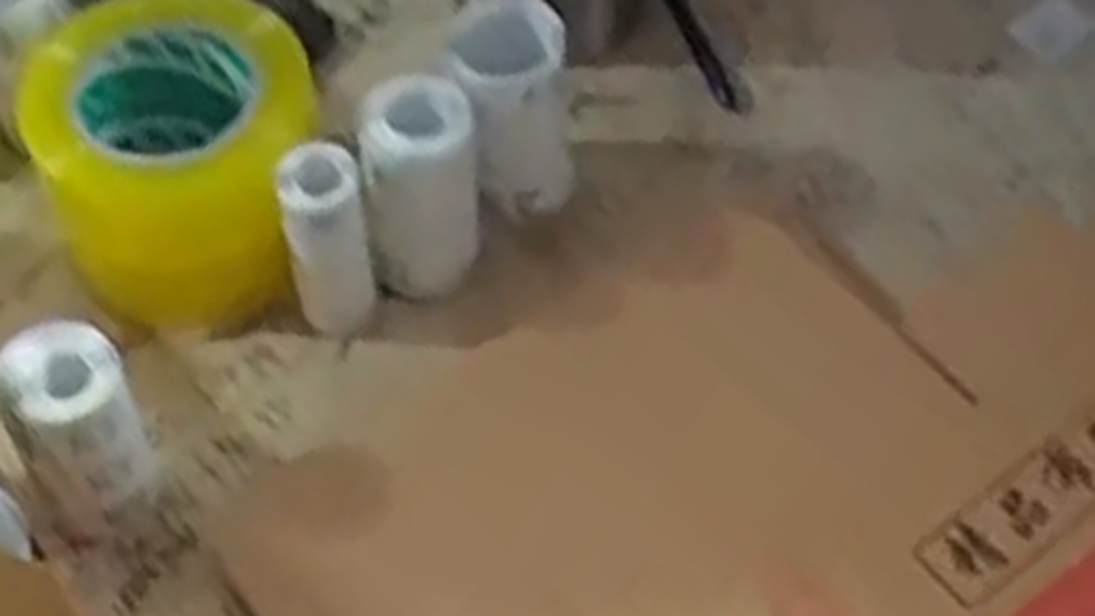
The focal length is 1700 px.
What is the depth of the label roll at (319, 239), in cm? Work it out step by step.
Opposite edges: (309, 141), (345, 338)
Physical size ≈ 8.7 cm
Size in the image = √((345 − 309)² + (338 − 141)²) = 200 px
Distance from the camera = focal length × physical size ÷ size in the image = 1700 × 8.7 ÷ 200 = 73.9 cm
